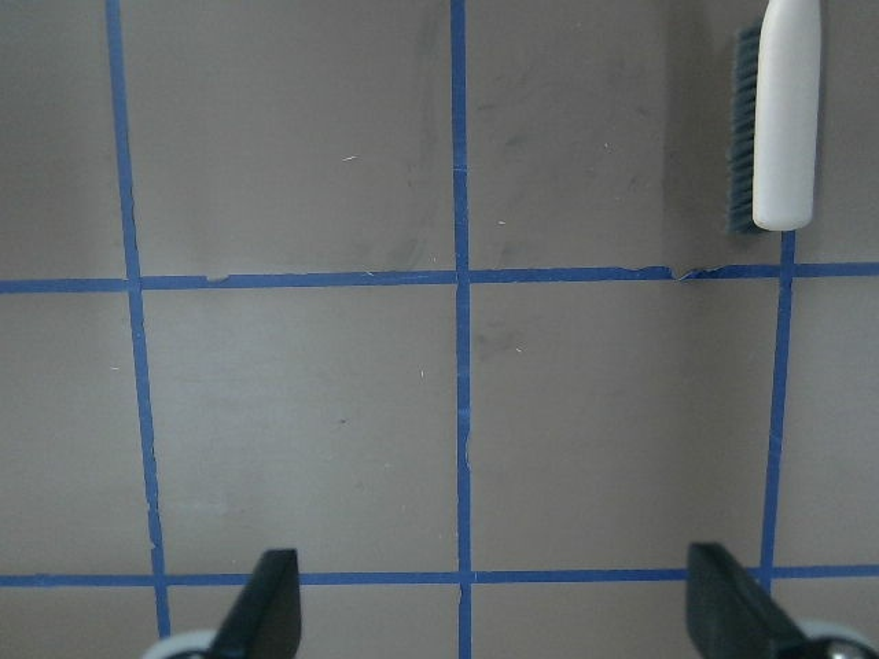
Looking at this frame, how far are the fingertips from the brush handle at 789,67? Approx. 0.377 metres
